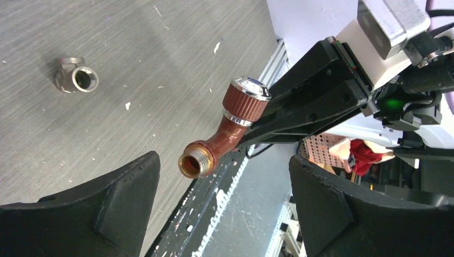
If the camera were pointing due north, would the reddish-brown faucet be west or east of the silvery tee fitting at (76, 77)?
Answer: east
If this photo were mirrored horizontally, would the silvery tee fitting appear to the right or left of the reddish-brown faucet?
Answer: right
